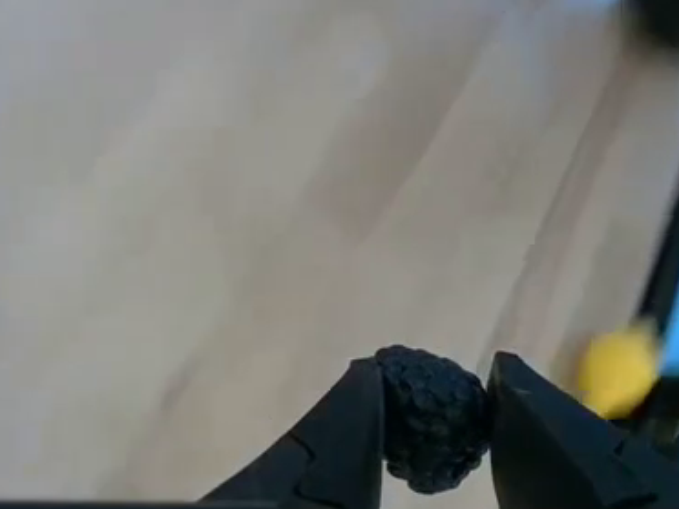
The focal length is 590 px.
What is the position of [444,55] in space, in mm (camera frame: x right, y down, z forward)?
(69, -130, 393)

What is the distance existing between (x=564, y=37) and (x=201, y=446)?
15.06 inches

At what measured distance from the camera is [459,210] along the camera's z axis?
363 mm

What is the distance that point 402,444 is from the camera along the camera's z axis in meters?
0.099

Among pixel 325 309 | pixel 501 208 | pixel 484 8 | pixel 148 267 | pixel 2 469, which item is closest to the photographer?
pixel 2 469

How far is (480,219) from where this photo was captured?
1.203 feet

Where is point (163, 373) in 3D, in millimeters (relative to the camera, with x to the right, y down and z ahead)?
(-81, 55, 274)

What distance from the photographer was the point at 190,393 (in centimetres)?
27.6

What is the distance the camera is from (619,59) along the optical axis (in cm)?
46.0

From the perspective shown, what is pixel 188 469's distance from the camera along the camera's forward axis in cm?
26.6

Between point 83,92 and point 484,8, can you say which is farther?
point 484,8

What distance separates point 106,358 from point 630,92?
1.368ft

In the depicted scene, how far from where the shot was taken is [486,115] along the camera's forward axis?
39.3 centimetres

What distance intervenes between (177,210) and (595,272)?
271 mm

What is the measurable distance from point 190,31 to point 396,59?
0.414 feet

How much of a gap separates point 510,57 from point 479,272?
164 millimetres

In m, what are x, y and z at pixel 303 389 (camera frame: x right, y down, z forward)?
(-0.018, 0.068, 0.296)

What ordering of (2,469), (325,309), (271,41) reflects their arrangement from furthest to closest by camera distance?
(271,41) > (325,309) > (2,469)

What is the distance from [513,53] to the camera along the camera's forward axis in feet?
1.371

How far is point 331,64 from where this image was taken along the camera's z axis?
0.358 metres

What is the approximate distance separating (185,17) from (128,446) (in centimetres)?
22.4

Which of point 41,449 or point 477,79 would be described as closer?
point 41,449

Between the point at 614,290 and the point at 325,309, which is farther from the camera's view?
the point at 614,290
